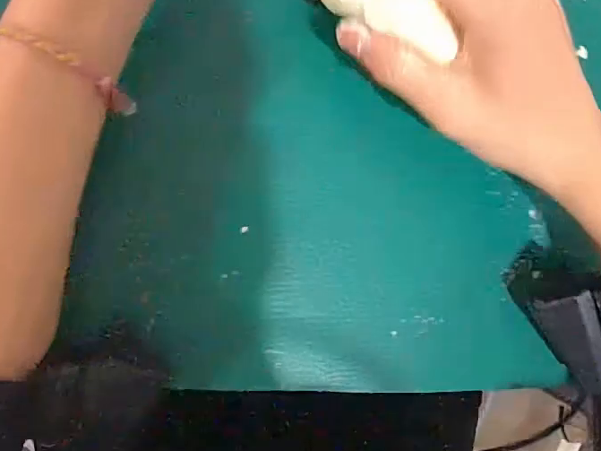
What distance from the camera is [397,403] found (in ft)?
1.282

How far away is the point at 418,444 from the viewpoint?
38.8 cm

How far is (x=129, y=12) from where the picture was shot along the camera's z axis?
182 mm

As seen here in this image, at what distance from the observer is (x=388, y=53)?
0.706 ft

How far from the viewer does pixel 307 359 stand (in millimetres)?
255
